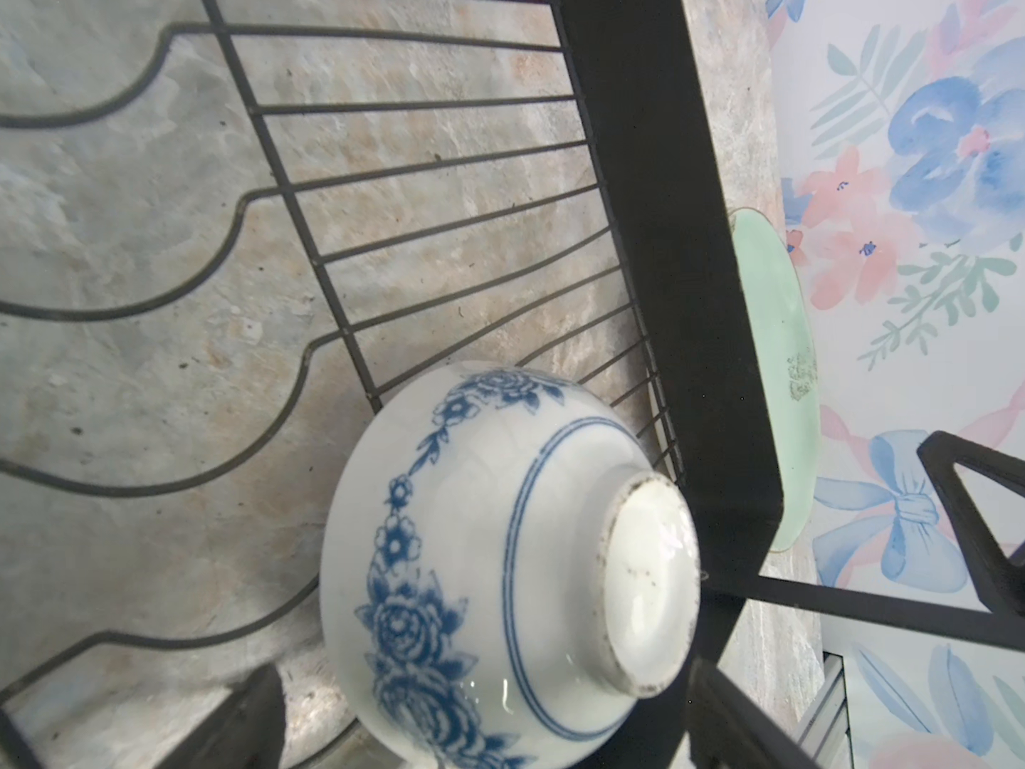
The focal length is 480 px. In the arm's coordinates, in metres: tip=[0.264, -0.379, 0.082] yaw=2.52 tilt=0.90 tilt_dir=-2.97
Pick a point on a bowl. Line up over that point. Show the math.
Bowl: at (509, 574)
Going straight down, the gripper lands at: (478, 689)
Error right in the picture ≈ 0.004 m
Error up in the picture ≈ 0.020 m
Picture right, in the arm's axes = (cos(yaw), sin(yaw)) = (cos(2.52), sin(2.52)) = (-0.813, 0.582)
Picture up, in the arm's axes = (-sin(yaw), cos(yaw)) = (-0.582, -0.813)
Move = error right × picture right + error up × picture up = 0.004 × (-0.813, 0.582) + 0.020 × (-0.582, -0.813) = (-0.015, -0.014) m
Target = tip + move = (0.264, -0.379) + (-0.015, -0.014) = (0.249, -0.393) m
Distance to move = √((-0.015)² + (-0.014)²) = 0.021 m
Lined up before moving (within 0.02 m)? 0.021 ≥ 0.02, so no
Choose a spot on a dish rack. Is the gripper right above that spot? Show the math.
Dish rack: at (665, 197)
Going straight down, the gripper lands at: (478, 689)
Error right in the picture ≈ 0.122 m
Error up in the picture ≈ 0.151 m
Picture right, in the arm's axes = (cos(yaw), sin(yaw)) = (cos(2.52), sin(2.52)) = (-0.813, 0.582)
Picture up, in the arm's axes = (-sin(yaw), cos(yaw)) = (-0.582, -0.813)
Move = error right × picture right + error up × picture up = 0.122 × (-0.813, 0.582) + 0.151 × (-0.582, -0.813) = (-0.187, -0.052) m
Target = tip + move = (0.264, -0.379) + (-0.187, -0.052) = (0.077, -0.431) m
Distance to move = √((-0.187)² + (-0.052)²) = 0.194 m
Lined up (within 0.02 m)? 0.194 ≥ 0.02, so no
